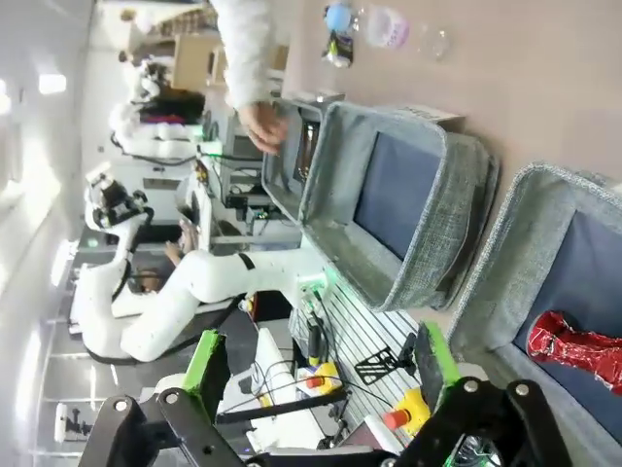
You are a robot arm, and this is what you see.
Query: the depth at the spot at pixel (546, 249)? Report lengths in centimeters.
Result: 30.0cm
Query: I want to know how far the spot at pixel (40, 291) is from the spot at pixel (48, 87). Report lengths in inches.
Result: 85.0in
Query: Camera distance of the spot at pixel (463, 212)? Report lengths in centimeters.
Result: 35.2cm
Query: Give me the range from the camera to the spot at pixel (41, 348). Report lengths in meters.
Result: 2.616m
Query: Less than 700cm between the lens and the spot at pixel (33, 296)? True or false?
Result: True
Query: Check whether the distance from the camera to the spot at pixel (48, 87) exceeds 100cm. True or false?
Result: True
